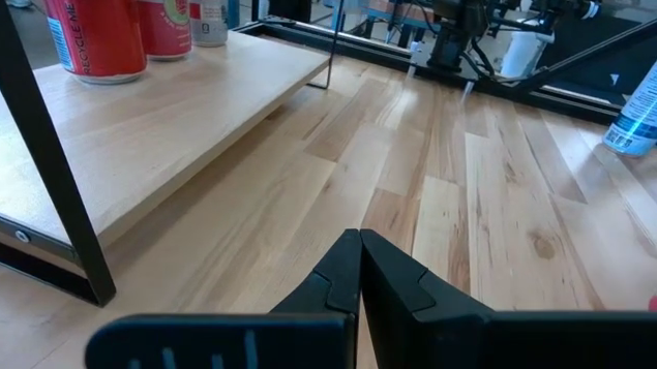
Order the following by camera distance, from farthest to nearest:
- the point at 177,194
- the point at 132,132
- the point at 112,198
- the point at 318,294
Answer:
the point at 177,194
the point at 132,132
the point at 112,198
the point at 318,294

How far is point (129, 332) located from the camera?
0.04m

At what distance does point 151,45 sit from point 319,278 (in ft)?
1.18

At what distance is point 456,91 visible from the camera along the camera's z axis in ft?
1.96

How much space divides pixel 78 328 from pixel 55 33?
0.760 feet

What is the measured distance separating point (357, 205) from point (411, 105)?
0.27 meters

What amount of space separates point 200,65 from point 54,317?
10.86 inches

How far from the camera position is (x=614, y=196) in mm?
380

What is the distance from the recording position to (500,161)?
0.40 meters

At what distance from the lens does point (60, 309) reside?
0.18 m

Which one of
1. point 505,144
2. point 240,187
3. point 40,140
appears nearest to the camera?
point 40,140

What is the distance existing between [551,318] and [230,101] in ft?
1.02

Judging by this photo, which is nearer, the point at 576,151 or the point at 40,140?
the point at 40,140

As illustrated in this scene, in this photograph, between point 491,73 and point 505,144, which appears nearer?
point 505,144

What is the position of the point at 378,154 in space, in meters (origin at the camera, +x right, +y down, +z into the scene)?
(0.055, -0.033, 0.369)

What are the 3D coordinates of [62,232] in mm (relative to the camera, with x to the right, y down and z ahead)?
(-131, 23, 163)

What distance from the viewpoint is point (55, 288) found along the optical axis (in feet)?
0.61

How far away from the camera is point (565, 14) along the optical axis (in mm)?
1409

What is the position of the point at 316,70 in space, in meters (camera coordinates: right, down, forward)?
(-0.016, -0.144, 0.426)

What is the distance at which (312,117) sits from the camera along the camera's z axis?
0.42 m

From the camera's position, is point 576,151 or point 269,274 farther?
point 576,151

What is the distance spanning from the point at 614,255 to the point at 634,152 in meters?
0.28

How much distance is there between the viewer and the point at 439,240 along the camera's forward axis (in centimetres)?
27.2
